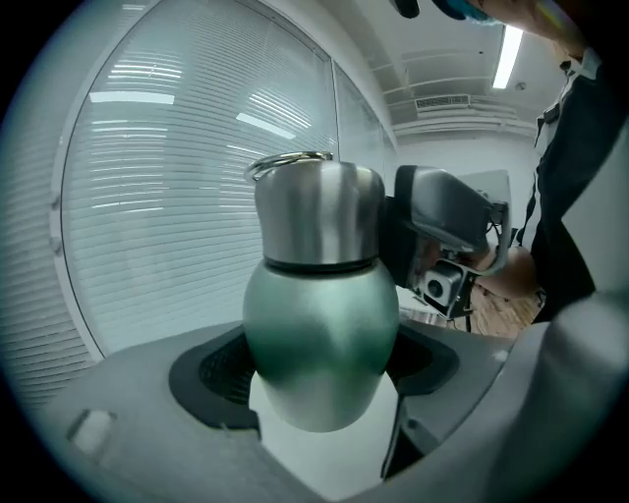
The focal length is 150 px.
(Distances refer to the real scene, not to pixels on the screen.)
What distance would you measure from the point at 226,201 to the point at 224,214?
3.9 centimetres

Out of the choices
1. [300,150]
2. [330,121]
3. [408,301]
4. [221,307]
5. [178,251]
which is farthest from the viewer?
[408,301]

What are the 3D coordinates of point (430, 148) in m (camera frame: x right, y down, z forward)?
(2.177, -1.899, 2.080)

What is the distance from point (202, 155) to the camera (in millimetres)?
314

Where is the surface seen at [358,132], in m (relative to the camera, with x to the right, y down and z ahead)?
(0.346, -0.962, 1.016)

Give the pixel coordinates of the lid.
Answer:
[319, 211]

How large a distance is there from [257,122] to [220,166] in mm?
225

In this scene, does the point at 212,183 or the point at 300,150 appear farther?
the point at 300,150

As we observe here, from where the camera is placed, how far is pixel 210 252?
375mm

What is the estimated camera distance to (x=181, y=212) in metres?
0.300

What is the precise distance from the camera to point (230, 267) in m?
0.427

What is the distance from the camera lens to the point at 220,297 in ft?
1.329

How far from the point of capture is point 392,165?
204.6 centimetres

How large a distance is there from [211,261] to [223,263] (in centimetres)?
3.7

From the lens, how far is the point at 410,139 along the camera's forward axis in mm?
2275

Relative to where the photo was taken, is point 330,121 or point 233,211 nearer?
point 233,211

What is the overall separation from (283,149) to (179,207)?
0.428 m

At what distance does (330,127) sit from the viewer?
73.0 cm
